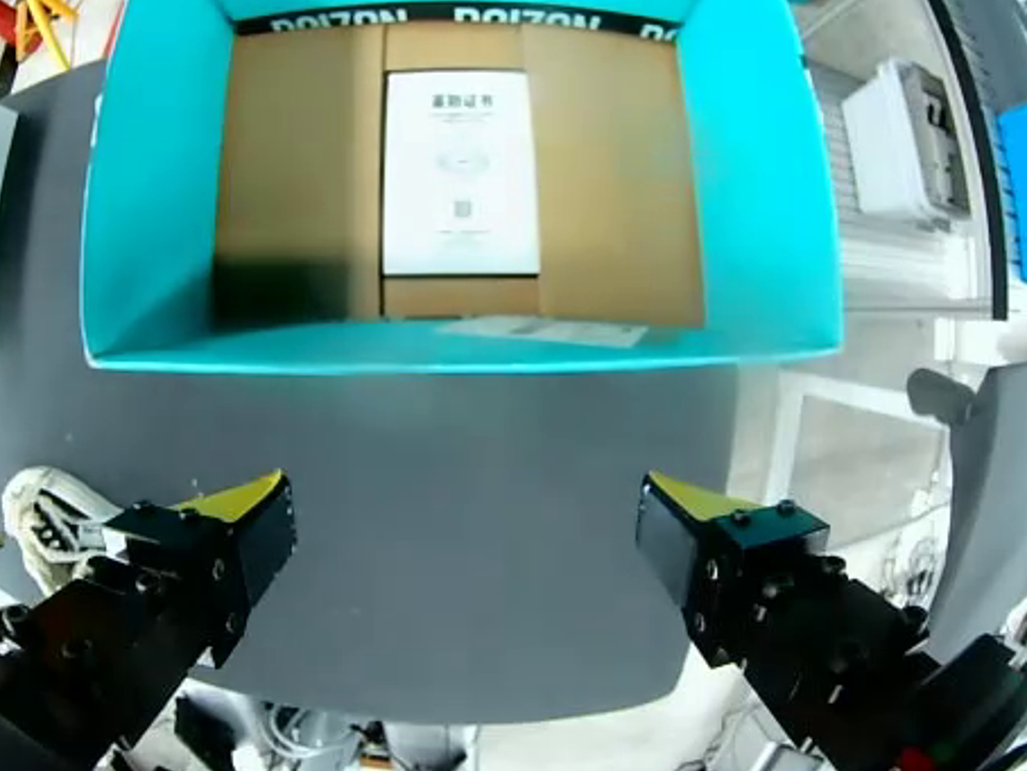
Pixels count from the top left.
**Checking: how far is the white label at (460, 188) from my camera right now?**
34.8 centimetres

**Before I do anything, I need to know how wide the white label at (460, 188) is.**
11.3 centimetres

